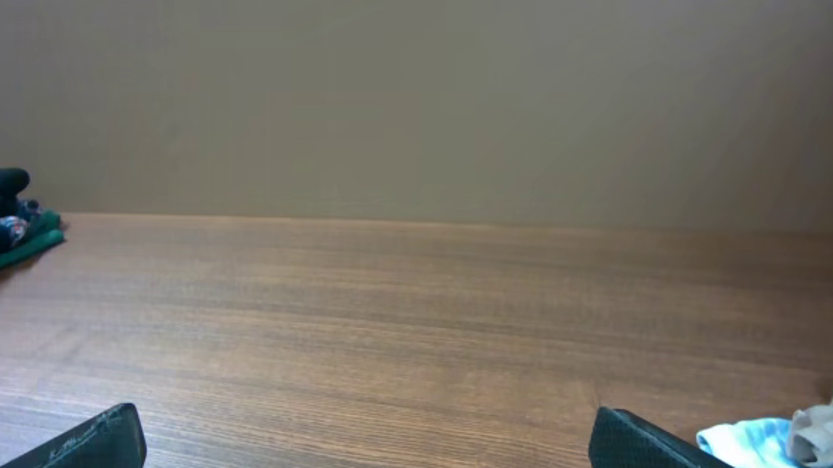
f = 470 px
To be centred horizontally in the shot, must the pale blue garment located at (745,444) move to the right or to the left?
Answer: Left
Determine whether the gripper fingers lie to the left or right of the cloth located at (816,438) in image coordinates.
Answer: Left
